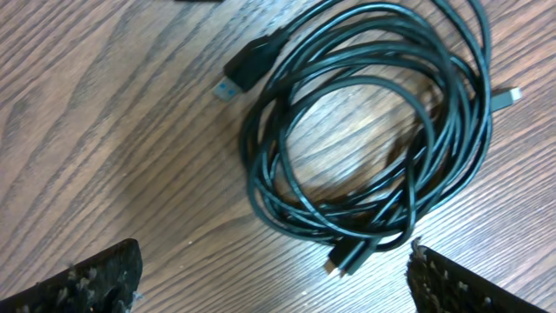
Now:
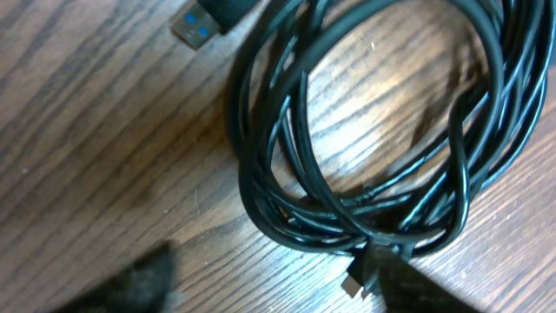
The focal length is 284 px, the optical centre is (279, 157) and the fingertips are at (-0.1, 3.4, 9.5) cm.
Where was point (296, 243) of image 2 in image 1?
[293, 233]
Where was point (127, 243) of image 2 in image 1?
[180, 224]
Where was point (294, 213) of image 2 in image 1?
[291, 213]
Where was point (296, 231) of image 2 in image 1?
[294, 225]
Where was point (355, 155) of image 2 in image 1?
[340, 172]
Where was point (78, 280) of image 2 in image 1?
[151, 246]
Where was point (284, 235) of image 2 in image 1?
[282, 225]
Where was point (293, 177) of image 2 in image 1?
[292, 186]
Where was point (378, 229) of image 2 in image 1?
[346, 226]
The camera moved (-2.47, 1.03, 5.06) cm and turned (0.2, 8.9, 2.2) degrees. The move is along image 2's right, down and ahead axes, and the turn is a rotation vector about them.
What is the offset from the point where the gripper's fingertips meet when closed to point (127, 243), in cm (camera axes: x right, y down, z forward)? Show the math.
Match in image 1: (180, 224)
Lens distortion: small
Without the rotation = (180, 224) rotated by (-0.2, -8.9, -2.2) degrees = (130, 235)
Disparity in y = 235 - 243 = -8 px, too small to triangulate
Depth ≈ 11.9 cm
Right of the camera = (x - centre x) * depth / focal length = (127 - 279) * 11.9 / 284 = -6.4 cm
Down from the camera = (y - centre y) * depth / focal length = (243 - 157) * 11.9 / 284 = 3.6 cm
From the fingertips = (right, down, depth) - fingertips = (-6.4, 3.6, 11.9) - (-0.1, 3.4, 9.5) = (-6.3, 0.2, 2.4) cm
Would the fingertips close on that exact spot? no
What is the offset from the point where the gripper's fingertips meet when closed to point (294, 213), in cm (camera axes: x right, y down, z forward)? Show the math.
Match in image 1: (291, 213)
Lens distortion: small
Without the rotation = (291, 213) rotated by (-0.2, -8.9, -2.2) degrees = (249, 215)
Disparity in x = 249 - 294 = -45 px
Pixels from centre = 249 - 279 = -30 px
Depth = (focal length * move right - pixels from centre * move ahead) / disparity = (284 * (-2.47) - (-30) * 5.06) / (-45) = (-701.48 - (-151.8)) / (-45) = -549.68 / (-45) = 12.2 cm
Right of the camera = (x - centre x) * depth / focal length = (294 - 279) * 12.2 / 284 = 0.6 cm
Down from the camera = (y - centre y) * depth / focal length = (213 - 157) * 12.2 / 284 = 2.4 cm
From the fingertips = (right, down, depth) - fingertips = (0.6, 2.4, 12.2) - (-0.1, 3.4, 9.5) = (0.7, -1.0, 2.7) cm
Would the fingertips close on that exact spot? no
